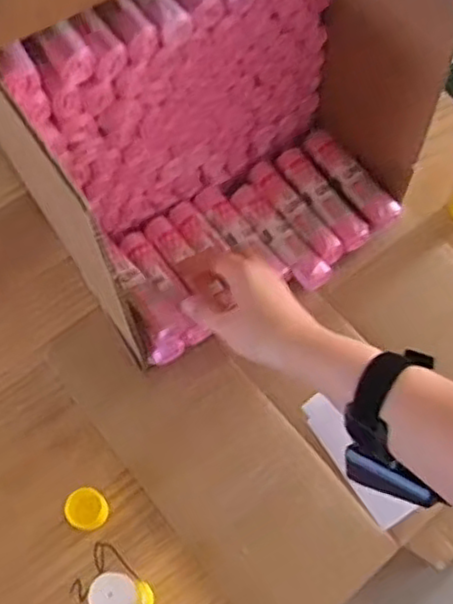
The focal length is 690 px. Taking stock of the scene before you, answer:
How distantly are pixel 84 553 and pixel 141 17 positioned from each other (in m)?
0.42

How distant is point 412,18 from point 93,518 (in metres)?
0.46

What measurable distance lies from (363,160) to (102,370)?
0.32 meters

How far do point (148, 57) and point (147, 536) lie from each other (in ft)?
1.24

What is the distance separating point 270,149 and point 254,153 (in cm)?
1.7

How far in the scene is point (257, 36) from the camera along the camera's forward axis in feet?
1.86

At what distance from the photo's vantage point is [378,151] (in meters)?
0.64

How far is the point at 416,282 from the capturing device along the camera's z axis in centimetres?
68.3

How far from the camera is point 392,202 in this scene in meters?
0.65

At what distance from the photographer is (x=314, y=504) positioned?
572mm

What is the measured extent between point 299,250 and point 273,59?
0.17 metres

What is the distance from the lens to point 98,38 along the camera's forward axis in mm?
491

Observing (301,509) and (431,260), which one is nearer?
(301,509)

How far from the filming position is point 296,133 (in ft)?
2.30

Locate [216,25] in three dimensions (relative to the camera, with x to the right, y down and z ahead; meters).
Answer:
(-0.007, -0.213, 0.530)

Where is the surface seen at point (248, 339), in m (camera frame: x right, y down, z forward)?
(0.016, 0.027, 0.500)

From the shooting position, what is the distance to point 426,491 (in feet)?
1.49

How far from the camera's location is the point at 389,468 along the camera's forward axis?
47.1cm

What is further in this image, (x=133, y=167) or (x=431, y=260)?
(x=431, y=260)

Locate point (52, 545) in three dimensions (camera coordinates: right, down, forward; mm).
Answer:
(-144, 201, 574)
